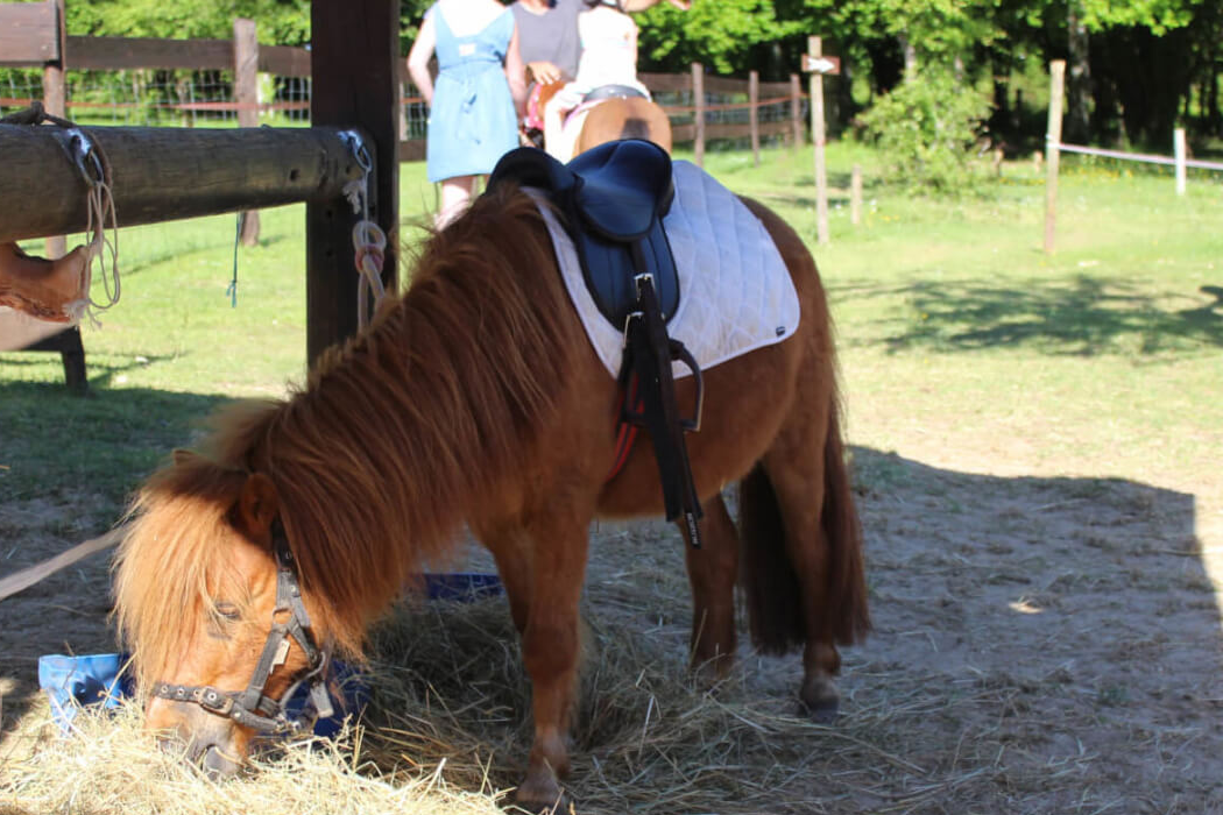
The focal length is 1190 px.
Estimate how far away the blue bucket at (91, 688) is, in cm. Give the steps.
Opposite edges: (40, 688), (132, 688)
True span ≈ 23.6 cm
Span in the image = 132 - 40 = 92 px
Depth = focal length · true span / span in the image = 1190 · 23.6 / 92 = 305.3 cm
